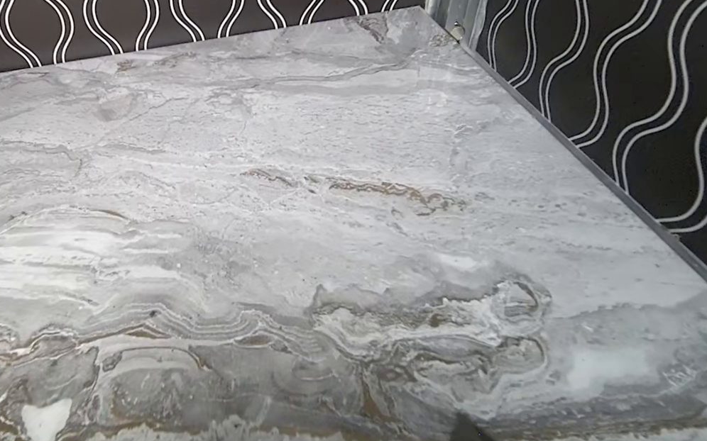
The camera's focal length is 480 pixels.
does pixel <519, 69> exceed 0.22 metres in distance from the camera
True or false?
true
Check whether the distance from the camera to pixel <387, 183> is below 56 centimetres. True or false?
true
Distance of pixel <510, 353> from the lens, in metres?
about 0.229 metres
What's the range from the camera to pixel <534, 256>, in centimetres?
about 26.7 centimetres
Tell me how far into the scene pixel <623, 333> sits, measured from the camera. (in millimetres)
about 242 millimetres
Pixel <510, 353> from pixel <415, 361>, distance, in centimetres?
about 3.8 centimetres
